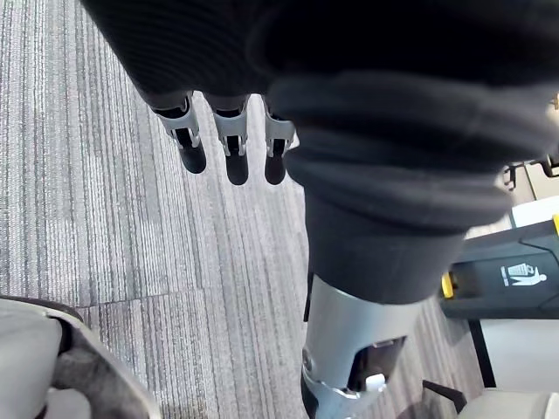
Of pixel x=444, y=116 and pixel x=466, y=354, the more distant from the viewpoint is pixel x=466, y=354.
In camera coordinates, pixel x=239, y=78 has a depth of 7.1 cm.
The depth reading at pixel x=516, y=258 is 90.3 cm.
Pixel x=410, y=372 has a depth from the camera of 71.8 cm.
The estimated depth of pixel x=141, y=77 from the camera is 7.9 cm.
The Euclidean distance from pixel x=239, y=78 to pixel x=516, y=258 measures 117.0 cm.
